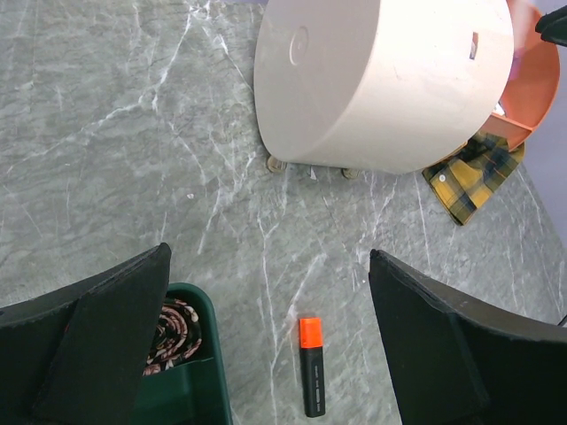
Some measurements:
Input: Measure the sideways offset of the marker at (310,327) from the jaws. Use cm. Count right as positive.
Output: +3.8
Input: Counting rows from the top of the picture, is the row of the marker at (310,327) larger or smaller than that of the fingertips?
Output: larger
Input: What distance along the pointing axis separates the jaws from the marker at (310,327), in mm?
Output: 74
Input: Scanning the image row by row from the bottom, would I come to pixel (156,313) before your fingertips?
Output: yes
